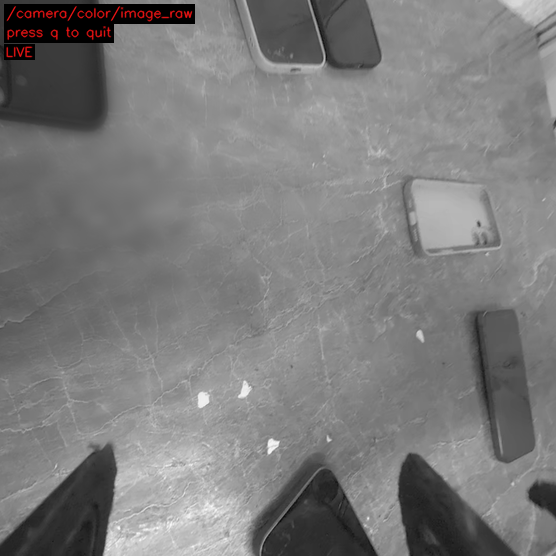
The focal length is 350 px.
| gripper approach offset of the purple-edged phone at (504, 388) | 216 mm |
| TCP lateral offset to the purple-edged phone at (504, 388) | right by 268 mm |
